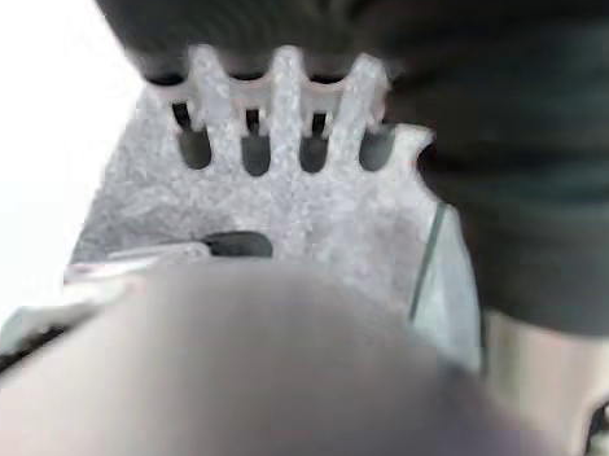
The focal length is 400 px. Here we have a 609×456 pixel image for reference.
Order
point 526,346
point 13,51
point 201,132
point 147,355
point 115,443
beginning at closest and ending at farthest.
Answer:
point 526,346 < point 115,443 < point 147,355 < point 201,132 < point 13,51

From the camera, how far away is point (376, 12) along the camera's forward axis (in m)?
0.053

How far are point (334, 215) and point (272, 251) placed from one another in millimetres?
124

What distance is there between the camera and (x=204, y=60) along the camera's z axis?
0.655 m

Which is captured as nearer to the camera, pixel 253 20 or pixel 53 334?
pixel 253 20

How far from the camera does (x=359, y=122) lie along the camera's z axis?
2.306 ft

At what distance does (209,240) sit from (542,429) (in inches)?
23.15

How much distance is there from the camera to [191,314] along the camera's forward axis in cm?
14.2

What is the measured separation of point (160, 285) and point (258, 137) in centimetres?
8.4

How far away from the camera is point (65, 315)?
0.204 metres

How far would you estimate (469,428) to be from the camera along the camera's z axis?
63mm

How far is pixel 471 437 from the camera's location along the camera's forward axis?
6.2 cm

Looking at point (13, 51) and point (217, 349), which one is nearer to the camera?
point (217, 349)

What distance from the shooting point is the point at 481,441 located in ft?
0.200

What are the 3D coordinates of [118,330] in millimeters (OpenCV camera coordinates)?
(-63, 35, 130)

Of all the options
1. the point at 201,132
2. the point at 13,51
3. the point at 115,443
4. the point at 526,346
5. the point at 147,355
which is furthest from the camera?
the point at 13,51

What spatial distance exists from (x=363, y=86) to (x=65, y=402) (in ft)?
2.251

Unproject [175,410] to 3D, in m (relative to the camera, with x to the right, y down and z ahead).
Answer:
(-0.033, 0.047, 0.097)

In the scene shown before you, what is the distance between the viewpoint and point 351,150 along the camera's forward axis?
2.298ft

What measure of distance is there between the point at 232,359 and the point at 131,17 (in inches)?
3.44

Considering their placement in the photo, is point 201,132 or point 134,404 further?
point 201,132

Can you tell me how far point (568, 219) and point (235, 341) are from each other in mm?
97

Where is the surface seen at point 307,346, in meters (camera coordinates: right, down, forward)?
(0.001, 0.026, 0.086)
